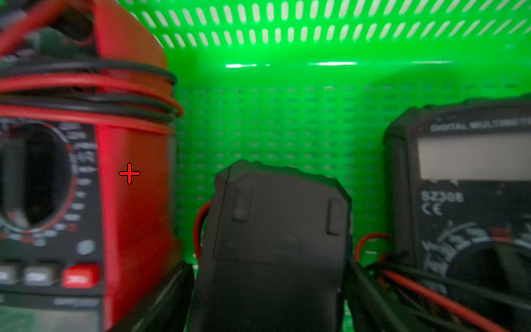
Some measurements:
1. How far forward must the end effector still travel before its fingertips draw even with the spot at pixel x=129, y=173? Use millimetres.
7 millimeters.
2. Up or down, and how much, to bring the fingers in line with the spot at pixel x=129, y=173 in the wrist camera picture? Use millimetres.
Up 49 millimeters.
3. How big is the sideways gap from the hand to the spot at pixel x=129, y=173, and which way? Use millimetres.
Left 60 millimeters.
